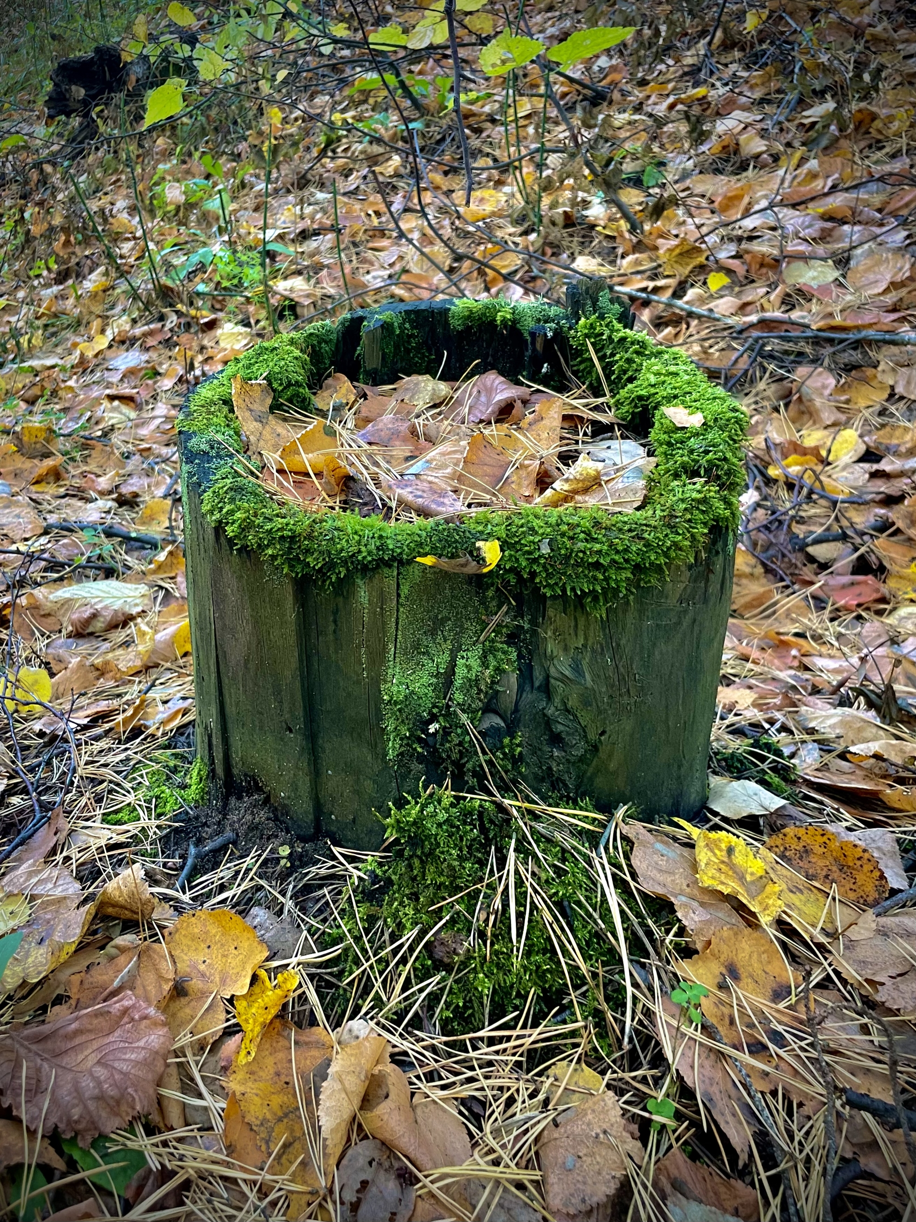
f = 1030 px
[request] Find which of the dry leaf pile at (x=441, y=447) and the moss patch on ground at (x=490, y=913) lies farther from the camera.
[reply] dry leaf pile
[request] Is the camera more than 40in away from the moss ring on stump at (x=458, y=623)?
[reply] No.
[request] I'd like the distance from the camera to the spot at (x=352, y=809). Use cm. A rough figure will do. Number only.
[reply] 56
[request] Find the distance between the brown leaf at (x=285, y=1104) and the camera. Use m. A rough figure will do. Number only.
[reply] 0.47
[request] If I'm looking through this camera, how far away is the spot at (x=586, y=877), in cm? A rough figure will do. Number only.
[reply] 53
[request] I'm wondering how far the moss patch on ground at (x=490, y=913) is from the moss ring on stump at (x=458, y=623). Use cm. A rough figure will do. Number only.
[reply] 15
